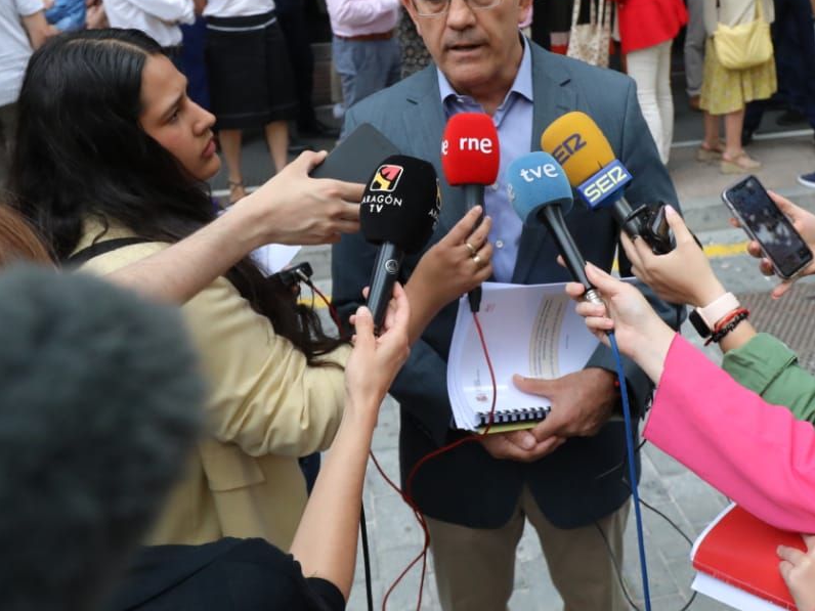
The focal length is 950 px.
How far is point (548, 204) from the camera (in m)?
1.86
